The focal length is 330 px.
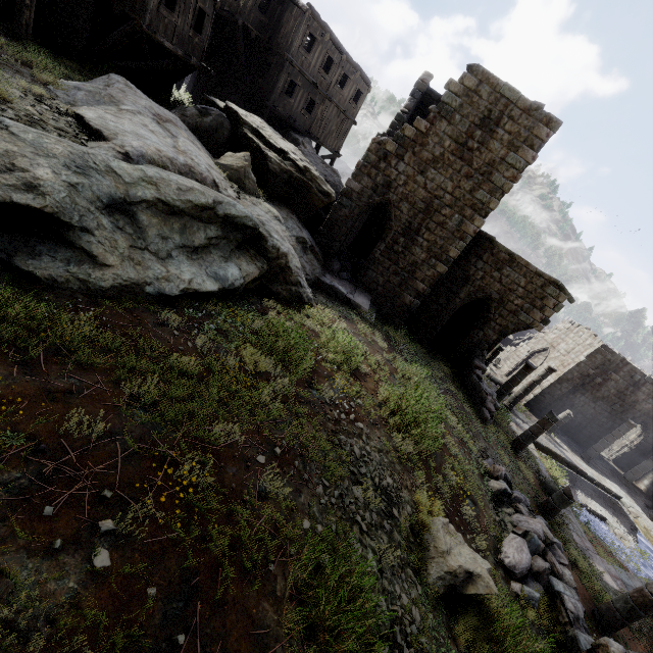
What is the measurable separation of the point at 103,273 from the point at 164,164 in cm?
371

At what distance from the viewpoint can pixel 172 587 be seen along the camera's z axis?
112 inches

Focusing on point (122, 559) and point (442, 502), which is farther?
point (442, 502)

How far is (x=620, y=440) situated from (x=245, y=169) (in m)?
33.4

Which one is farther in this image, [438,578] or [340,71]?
[340,71]

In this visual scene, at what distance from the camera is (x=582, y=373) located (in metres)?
23.3

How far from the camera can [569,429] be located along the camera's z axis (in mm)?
25562

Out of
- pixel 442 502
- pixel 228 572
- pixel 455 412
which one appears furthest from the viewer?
pixel 455 412

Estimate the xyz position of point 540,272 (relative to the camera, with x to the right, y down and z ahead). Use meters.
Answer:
(10.16, -2.55, 15.52)

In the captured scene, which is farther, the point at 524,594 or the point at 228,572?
the point at 524,594

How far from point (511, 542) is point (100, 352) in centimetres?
1005

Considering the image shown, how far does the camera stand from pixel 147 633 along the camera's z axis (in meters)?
2.58

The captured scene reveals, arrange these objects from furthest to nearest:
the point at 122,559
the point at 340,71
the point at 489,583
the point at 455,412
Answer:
the point at 340,71 > the point at 455,412 > the point at 489,583 > the point at 122,559

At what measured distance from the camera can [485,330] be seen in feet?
55.5

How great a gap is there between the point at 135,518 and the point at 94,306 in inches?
142

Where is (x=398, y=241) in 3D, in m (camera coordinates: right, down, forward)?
(3.34, -3.96, 15.18)

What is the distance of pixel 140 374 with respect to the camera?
14.9 ft

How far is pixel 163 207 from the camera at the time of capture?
6.82 metres

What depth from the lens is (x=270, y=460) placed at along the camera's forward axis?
4.64m

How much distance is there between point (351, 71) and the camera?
81.3 feet

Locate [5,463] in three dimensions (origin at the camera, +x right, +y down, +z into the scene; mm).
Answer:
(-2762, 1181, 2811)

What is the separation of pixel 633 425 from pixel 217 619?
28341mm

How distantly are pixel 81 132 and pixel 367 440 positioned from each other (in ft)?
30.5
